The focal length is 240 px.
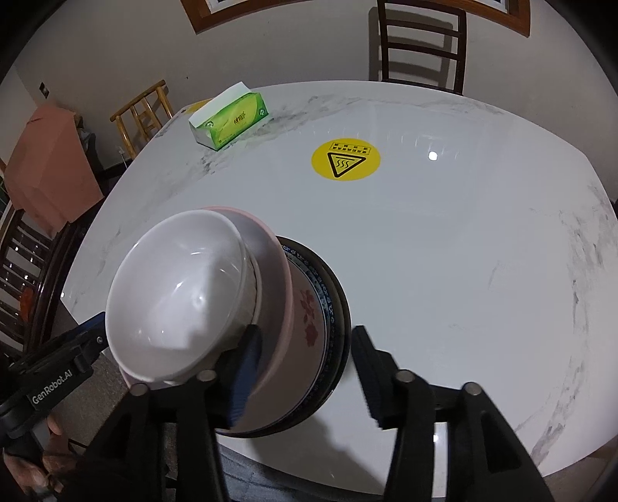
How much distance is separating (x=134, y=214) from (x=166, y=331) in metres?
0.35

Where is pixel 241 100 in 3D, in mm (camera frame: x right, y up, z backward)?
(-117, 308, -349)

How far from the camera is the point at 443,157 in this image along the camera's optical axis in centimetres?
27.5

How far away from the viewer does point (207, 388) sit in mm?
68

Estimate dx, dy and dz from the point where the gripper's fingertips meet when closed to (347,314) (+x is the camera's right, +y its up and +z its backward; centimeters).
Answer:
(3.4, -0.3, -6.2)

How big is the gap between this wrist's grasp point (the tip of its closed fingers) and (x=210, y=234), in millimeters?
89

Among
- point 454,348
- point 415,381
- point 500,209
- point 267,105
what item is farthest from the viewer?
point 267,105

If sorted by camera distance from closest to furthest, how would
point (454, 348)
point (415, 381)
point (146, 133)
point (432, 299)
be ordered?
point (415, 381) < point (454, 348) < point (432, 299) < point (146, 133)

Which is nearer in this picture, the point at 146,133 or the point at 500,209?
the point at 500,209

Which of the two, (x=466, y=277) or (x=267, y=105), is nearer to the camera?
(x=466, y=277)

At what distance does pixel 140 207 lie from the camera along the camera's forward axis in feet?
1.21

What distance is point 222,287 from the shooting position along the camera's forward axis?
0.515 ft

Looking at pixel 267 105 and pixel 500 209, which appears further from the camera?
pixel 267 105

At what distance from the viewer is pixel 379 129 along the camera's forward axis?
0.32m

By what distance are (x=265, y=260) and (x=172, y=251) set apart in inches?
3.07

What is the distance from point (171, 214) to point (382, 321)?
34.0cm

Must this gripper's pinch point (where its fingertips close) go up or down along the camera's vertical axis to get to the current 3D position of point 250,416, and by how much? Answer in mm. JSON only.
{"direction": "down", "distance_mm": 75}

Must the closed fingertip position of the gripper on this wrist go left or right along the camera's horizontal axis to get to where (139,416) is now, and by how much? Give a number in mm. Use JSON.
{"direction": "left", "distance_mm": 54}

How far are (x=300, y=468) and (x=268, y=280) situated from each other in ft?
0.59

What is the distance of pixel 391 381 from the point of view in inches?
2.88

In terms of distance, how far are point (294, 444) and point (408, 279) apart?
0.19m

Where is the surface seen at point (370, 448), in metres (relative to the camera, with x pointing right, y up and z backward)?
(0.057, -0.158, -0.156)

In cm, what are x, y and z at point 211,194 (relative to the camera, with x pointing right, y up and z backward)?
(-14.1, 11.0, -32.7)

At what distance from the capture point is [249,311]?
0.375ft

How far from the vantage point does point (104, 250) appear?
349mm

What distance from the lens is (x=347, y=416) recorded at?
0.573ft

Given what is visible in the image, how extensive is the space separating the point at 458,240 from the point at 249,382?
0.802 feet
